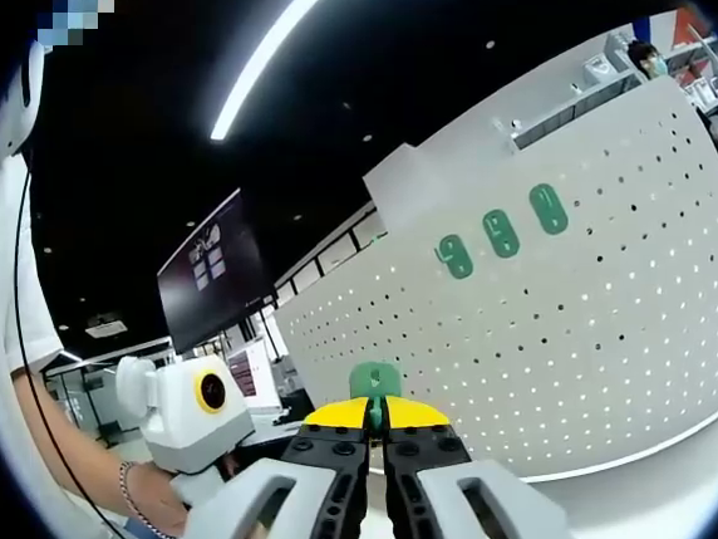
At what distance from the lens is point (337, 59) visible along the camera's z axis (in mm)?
1722

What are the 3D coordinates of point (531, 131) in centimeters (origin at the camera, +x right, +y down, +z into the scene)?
(138.6, -114.0, 161.0)

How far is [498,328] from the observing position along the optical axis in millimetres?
231

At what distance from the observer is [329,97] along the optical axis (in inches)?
82.49

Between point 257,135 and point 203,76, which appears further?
point 257,135

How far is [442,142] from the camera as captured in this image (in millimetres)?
2593

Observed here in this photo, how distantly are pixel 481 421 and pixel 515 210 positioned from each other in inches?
9.40

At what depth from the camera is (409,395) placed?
1.046 feet

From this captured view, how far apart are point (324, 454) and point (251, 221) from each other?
735mm

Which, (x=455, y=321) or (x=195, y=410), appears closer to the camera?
(x=195, y=410)

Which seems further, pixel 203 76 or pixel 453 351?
pixel 203 76

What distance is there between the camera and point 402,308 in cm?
30.6

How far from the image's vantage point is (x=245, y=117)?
1.964 metres

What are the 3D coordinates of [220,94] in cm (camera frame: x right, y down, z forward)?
(-109.8, -135.3, 152.7)

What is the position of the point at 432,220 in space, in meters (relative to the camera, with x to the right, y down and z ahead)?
(0.075, -0.050, 0.262)

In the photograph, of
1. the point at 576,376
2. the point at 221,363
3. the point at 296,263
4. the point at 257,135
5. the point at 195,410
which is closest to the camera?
the point at 195,410

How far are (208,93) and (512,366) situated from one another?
7.648 ft

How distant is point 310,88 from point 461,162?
5.497 ft

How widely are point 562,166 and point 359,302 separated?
11.26 inches

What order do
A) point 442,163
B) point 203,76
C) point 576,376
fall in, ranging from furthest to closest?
1. point 442,163
2. point 203,76
3. point 576,376

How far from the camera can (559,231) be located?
18.0 centimetres

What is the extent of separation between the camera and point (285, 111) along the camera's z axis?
82.18 inches

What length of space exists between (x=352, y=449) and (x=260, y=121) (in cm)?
263.3
